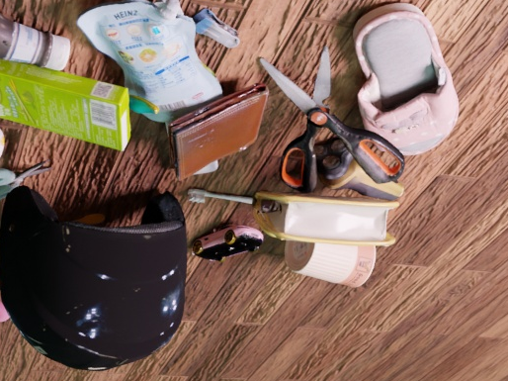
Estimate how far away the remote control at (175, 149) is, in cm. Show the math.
Edge pixels: (166, 127), (219, 166)
Real size across the line of sight ~ 8.1 cm
Size in pixels = sqrt((219 - 166)**2 + (166 - 127)**2) = 66 px
Focal length ~ 910 px
Depth = focal length * real size / size in pixels = 910 * 8.1 / 66 = 111.7 cm
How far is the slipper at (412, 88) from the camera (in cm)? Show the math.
Edge pixels: (381, 5), (422, 153)
Real size across the line of sight ~ 17.6 cm
Size in pixels = sqrt((422 - 381)**2 + (153 - 5)**2) = 154 px
Depth = focal length * real size / size in pixels = 910 * 17.6 / 154 = 104.0 cm
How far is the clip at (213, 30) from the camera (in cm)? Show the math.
Edge pixels: (195, 13), (235, 47)
Real size across the line of sight ~ 5.5 cm
Size in pixels = sqrt((235 - 195)**2 + (47 - 13)**2) = 52 px
Depth = focal length * real size / size in pixels = 910 * 5.5 / 52 = 96.2 cm
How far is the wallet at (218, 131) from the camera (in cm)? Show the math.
Edge pixels: (170, 139), (268, 93)
Real size across the line of sight ~ 12.5 cm
Size in pixels = sqrt((268 - 170)**2 + (139 - 93)**2) = 108 px
Depth = focal length * real size / size in pixels = 910 * 12.5 / 108 = 105.3 cm
